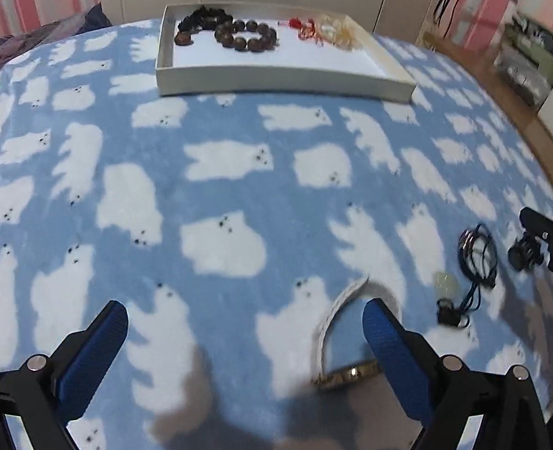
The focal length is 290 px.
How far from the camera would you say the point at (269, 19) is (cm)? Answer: 41.0
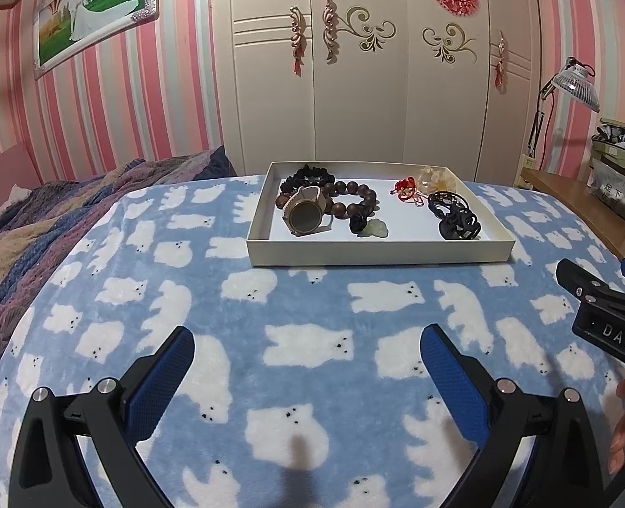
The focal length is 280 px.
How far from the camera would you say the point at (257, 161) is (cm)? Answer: 114.4
